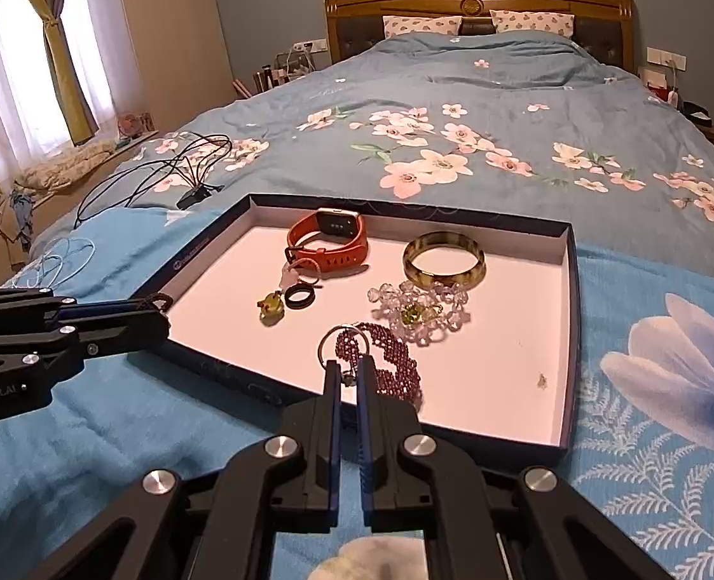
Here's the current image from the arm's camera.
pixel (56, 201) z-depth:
1635 millimeters
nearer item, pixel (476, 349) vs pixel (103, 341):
pixel (103, 341)
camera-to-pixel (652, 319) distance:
214 millimeters
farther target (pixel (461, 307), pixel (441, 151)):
pixel (441, 151)
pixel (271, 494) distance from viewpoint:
69 millimeters
